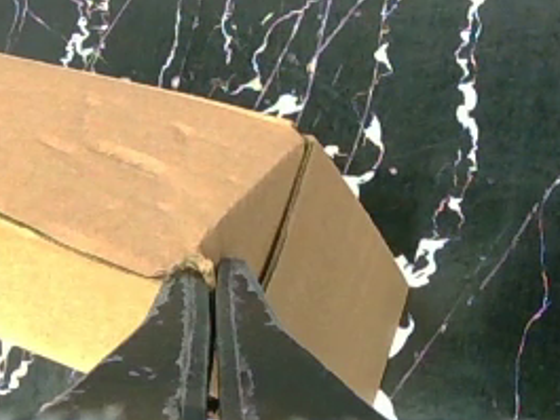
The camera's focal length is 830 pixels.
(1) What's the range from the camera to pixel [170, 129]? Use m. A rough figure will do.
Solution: The camera is 0.18 m from pixel [170, 129].
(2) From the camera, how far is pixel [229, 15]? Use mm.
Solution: About 382 mm from the camera.
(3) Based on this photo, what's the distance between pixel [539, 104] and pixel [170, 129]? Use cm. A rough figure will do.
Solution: The distance is about 20 cm.
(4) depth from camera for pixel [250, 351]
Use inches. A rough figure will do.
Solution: The depth is 4 in.
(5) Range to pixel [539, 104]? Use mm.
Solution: Roughly 334 mm.
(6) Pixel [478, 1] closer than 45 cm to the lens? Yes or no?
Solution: yes
